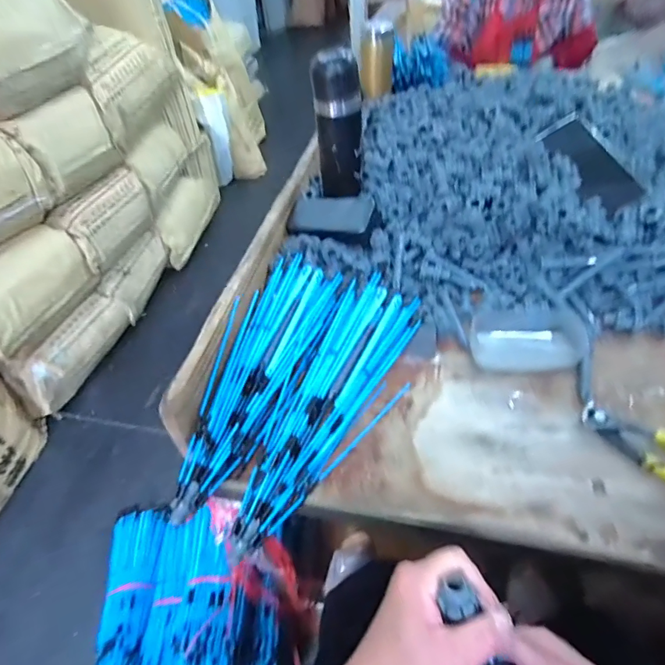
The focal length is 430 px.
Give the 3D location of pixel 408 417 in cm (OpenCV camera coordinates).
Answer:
(8.1, 9.0, 45.8)

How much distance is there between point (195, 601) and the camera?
2.260 ft

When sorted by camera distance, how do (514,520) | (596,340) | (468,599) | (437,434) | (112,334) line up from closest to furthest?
(468,599)
(514,520)
(437,434)
(596,340)
(112,334)

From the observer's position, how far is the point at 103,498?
4.558ft

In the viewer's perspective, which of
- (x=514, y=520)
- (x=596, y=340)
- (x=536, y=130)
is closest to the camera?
(x=514, y=520)

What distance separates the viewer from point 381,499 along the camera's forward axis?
40.7 centimetres

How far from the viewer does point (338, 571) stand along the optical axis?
866mm

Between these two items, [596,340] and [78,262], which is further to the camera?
[78,262]

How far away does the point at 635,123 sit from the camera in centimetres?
68.0

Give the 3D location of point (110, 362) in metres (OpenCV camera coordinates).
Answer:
(-0.850, 0.113, 1.646)

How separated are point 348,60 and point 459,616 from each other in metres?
0.61

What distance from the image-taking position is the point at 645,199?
1.887ft

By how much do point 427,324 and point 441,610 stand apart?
0.32m

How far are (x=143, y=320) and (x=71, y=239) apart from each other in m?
0.46

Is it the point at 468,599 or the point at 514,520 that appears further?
the point at 514,520

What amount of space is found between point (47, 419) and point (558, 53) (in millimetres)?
2217

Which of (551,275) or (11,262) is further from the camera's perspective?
(11,262)

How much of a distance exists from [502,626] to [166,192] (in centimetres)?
193.1

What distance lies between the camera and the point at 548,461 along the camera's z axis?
41.3cm

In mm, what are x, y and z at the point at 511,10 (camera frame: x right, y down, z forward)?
(578, -1039, 1375)

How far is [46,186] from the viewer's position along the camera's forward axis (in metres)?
1.31

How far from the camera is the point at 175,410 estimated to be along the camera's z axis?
400 mm

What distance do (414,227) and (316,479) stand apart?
1.214 feet
